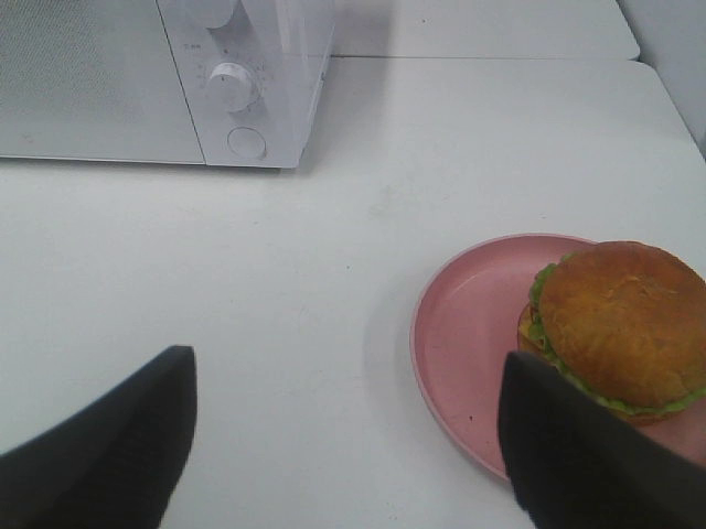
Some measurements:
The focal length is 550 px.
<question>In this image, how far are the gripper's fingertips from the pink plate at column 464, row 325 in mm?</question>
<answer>300</answer>
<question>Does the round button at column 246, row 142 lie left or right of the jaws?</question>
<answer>left</answer>
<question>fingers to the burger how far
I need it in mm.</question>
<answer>238</answer>
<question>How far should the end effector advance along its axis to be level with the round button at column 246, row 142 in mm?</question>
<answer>405</answer>
